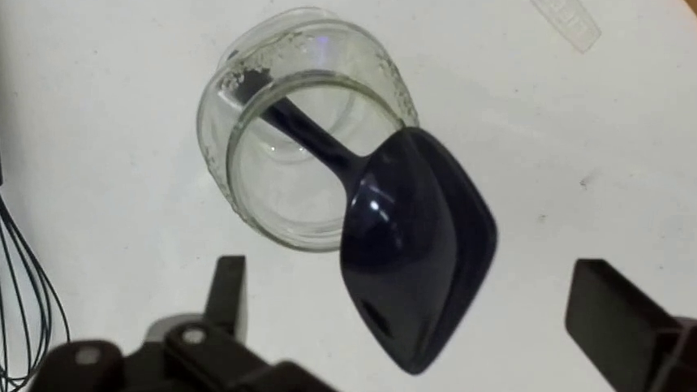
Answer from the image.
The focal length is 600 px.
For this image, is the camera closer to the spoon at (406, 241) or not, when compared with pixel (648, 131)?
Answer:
Yes
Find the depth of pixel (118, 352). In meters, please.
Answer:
Roughly 0.105 m
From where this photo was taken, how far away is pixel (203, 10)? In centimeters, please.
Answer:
Roughly 33.6 cm
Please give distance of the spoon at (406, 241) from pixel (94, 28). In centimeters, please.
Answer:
Roughly 25.8 cm
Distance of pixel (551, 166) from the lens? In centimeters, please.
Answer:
Roughly 40.2 cm
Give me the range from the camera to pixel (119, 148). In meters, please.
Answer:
Roughly 0.356 m
